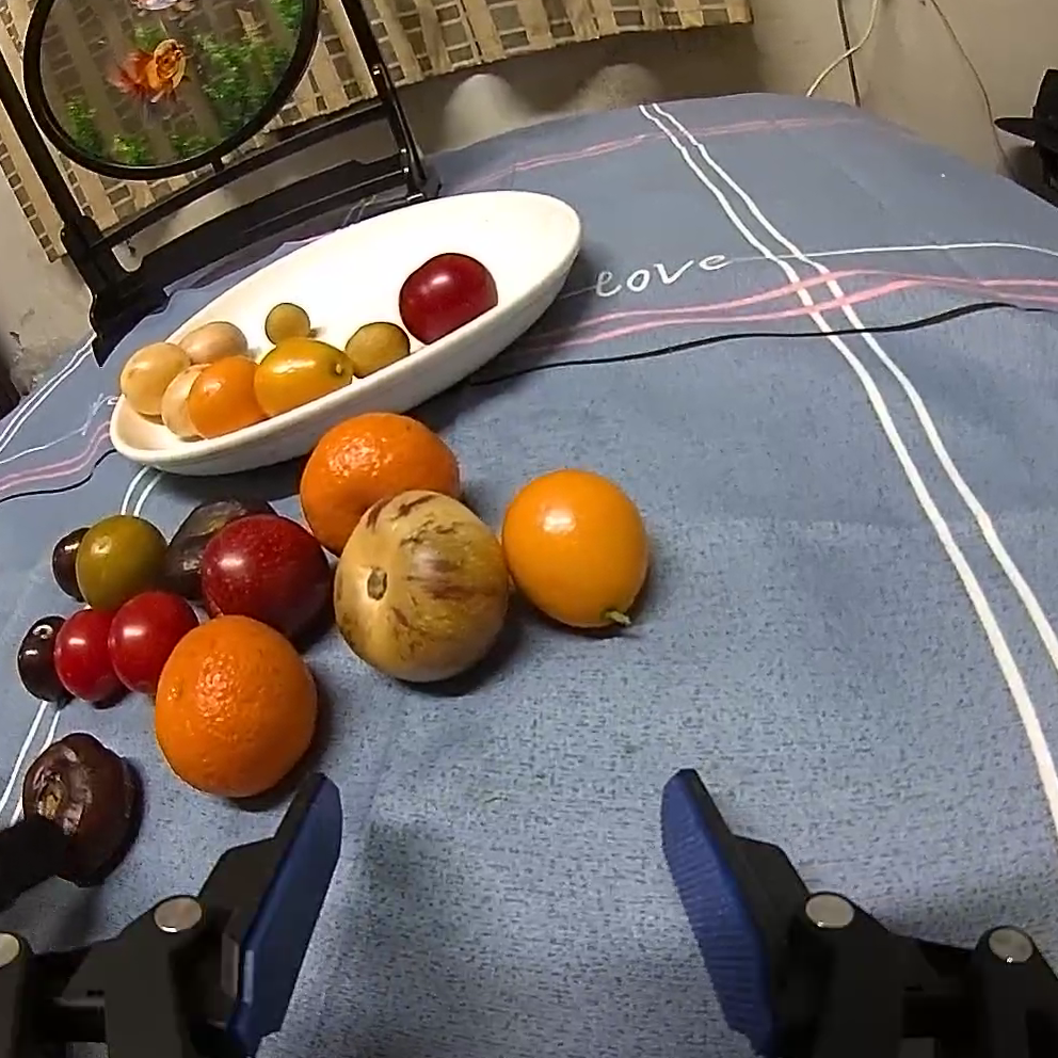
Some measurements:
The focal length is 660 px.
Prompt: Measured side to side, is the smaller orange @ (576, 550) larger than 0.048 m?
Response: nope

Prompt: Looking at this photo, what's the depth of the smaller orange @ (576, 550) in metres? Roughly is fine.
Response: about 0.14 m

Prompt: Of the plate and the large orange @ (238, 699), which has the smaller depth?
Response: the large orange

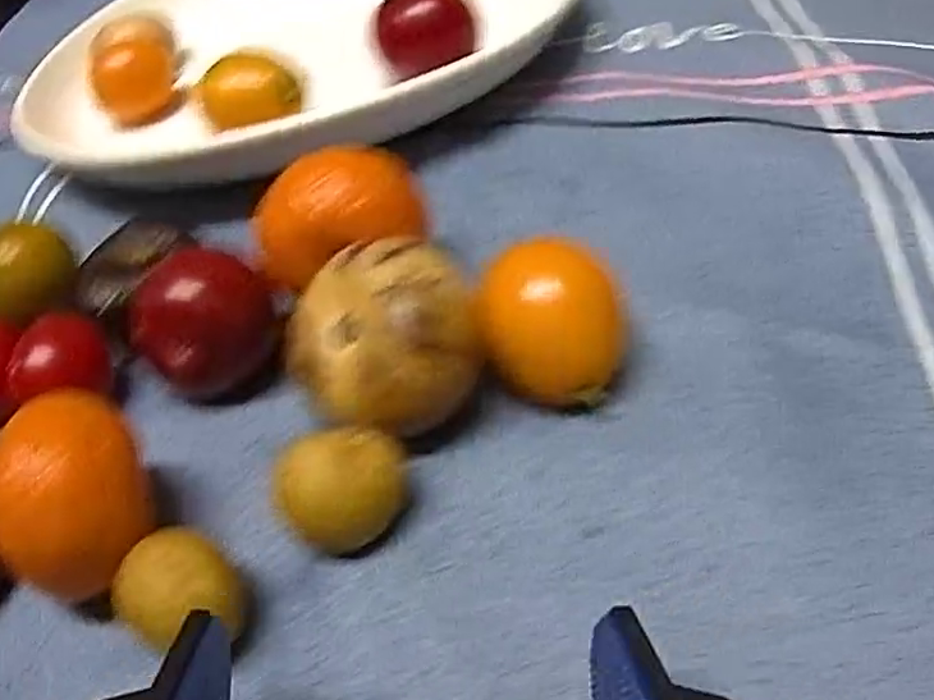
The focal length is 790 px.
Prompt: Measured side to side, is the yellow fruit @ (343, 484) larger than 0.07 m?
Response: nope

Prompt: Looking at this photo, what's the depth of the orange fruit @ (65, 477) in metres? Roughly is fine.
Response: about 0.15 m

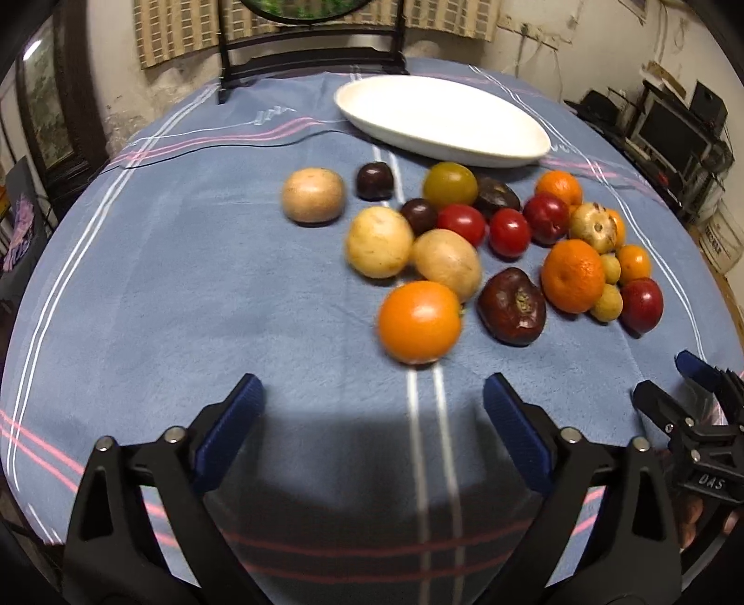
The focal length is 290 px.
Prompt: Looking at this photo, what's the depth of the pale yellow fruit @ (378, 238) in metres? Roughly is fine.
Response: about 0.14 m

